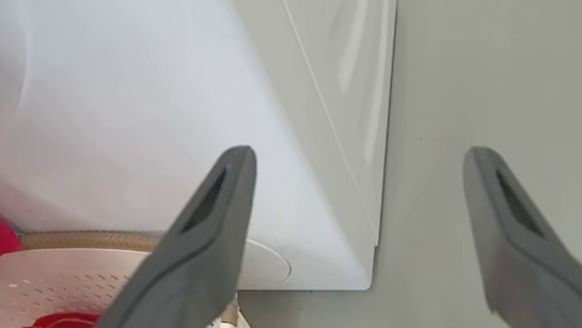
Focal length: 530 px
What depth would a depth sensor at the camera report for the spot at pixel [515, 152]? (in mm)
487 mm.
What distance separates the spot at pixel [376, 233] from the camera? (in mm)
466 mm.
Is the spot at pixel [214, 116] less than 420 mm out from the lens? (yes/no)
Yes.
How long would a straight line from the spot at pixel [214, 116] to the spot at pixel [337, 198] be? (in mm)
112 mm.
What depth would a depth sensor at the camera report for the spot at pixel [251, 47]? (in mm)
238 mm.
